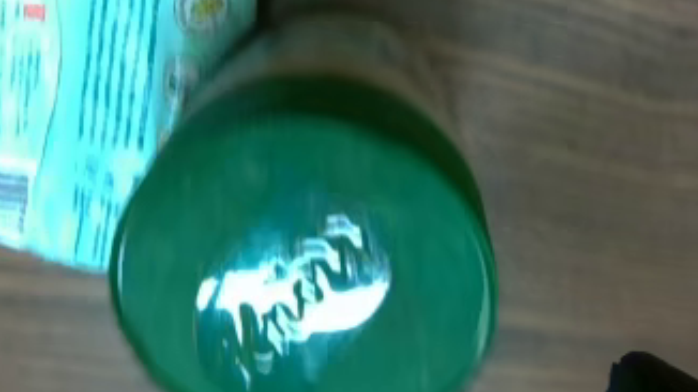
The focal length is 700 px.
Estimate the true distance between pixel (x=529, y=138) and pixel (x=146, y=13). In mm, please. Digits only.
106
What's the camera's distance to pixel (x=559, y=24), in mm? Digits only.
179
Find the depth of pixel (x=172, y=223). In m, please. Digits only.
0.112
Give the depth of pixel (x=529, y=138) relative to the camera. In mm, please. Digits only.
193
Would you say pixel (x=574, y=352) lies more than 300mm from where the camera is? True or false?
False
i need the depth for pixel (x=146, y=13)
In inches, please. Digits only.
6.0
